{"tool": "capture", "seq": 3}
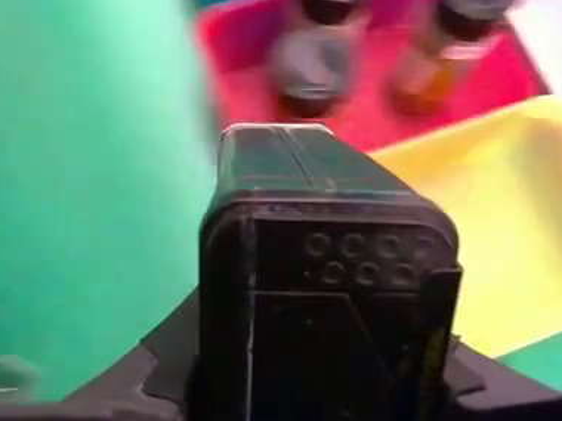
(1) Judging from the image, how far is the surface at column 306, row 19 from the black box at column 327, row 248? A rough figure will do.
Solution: 26 cm
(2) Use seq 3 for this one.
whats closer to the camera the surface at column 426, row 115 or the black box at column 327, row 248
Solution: The black box at column 327, row 248
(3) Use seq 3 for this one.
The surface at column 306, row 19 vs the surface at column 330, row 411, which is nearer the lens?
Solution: The surface at column 330, row 411
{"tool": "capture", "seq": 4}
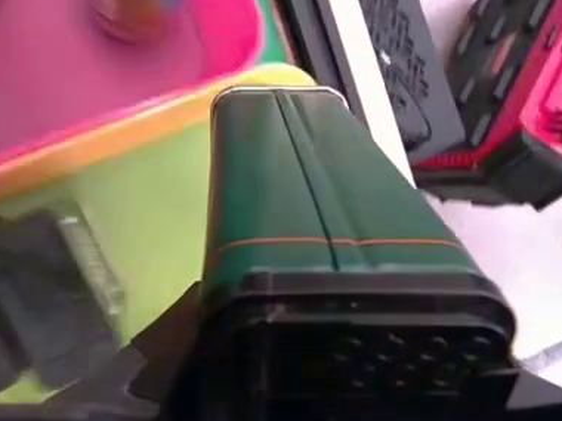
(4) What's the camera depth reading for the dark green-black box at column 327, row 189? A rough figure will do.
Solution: 8 cm
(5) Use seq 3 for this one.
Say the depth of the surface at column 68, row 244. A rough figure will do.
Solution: 32 cm
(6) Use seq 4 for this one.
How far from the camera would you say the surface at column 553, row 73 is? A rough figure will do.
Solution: 93 cm
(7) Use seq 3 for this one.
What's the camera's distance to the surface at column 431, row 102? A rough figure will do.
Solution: 35 cm
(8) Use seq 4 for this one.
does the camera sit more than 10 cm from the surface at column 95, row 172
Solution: Yes
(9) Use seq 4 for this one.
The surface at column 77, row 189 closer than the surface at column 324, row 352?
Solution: No
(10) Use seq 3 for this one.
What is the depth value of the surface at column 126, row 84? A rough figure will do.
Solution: 36 cm
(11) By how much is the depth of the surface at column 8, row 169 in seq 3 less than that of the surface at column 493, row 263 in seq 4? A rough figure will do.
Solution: 108 cm
